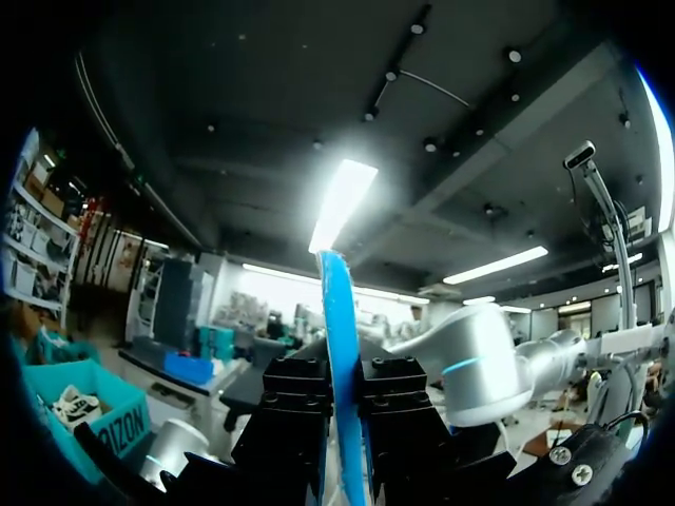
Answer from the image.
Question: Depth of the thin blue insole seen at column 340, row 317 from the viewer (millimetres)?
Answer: 97 millimetres.

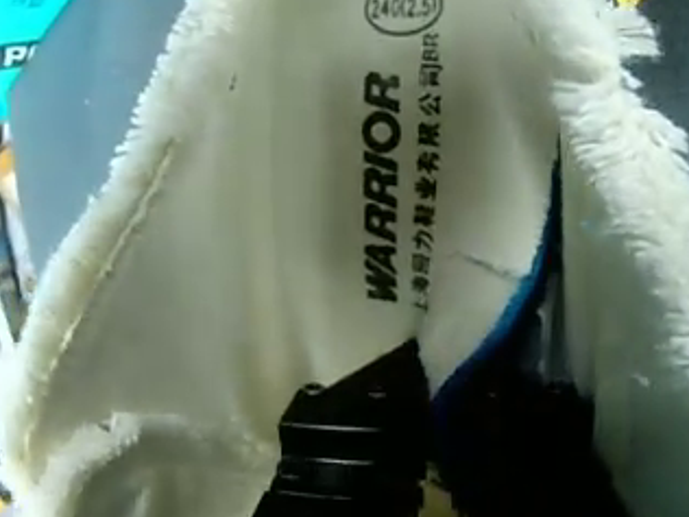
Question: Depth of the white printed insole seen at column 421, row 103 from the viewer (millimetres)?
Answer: 78 millimetres.

